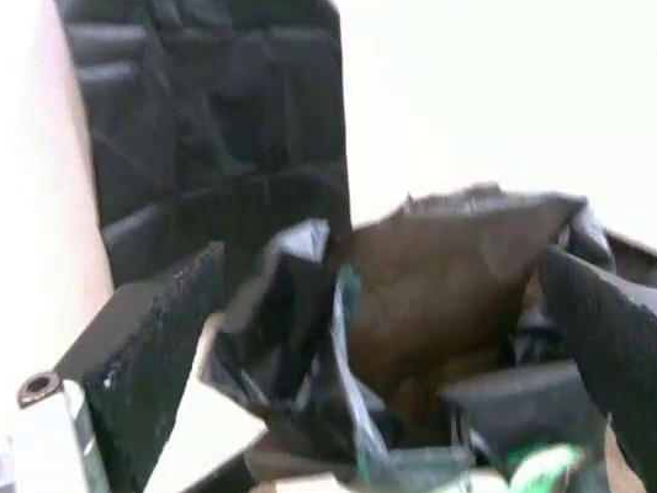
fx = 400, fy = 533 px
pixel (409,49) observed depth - 26 in
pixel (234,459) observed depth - 22 in
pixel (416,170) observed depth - 28 in
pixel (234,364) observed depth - 7 in
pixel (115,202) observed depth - 14 in
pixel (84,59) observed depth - 13 in
